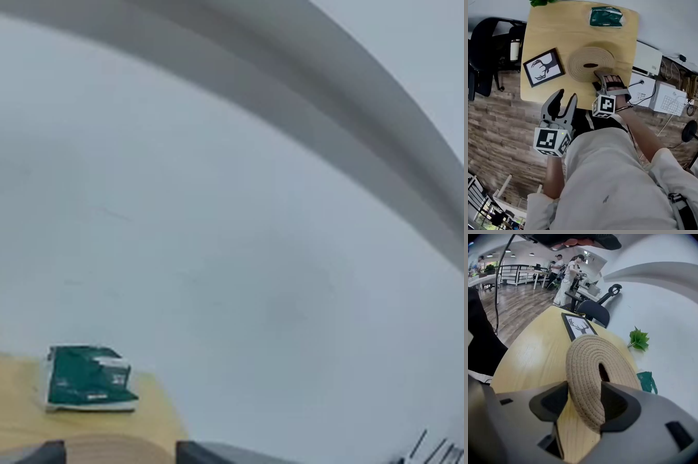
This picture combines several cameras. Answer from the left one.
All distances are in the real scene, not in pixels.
**Question:** Work out how far the spot at column 154, row 230 is from the spot at column 55, row 371. Tell me briefly.
**Answer:** 31.2 centimetres or so.

**Question:** Compare the depth of the spot at column 154, row 230 and the spot at column 322, row 450. Which is farther? Answer in a sentence.
**Answer:** The spot at column 322, row 450 is the farther one.

**Question:** Kindly provide the distance between the spot at column 80, row 334 and the spot at column 322, row 450. Answer in a sentence.
**Answer:** It comes to 104.8 centimetres.

**Question:** Camera-wise, the spot at column 21, row 334 or the spot at column 55, row 371, which is closer? Answer in a sentence.
**Answer:** Pretty sure it's the spot at column 55, row 371.

**Question:** what is distance between the spot at column 201, row 346 and the spot at column 285, row 313
Answer in a sentence.
**Answer:** The distance is about 23.1 centimetres.

**Question:** distance from camera to the spot at column 80, row 334? Answer in a sentence.
**Answer:** That's 52.5 centimetres.

**Question:** what is distance of the spot at column 201, row 346 to the camera
Tell me briefly.
**Answer:** Close to 67.6 centimetres.

**Question:** More than 38 centimetres between the camera and the spot at column 285, row 313? Answer yes or no.
**Answer:** Yes

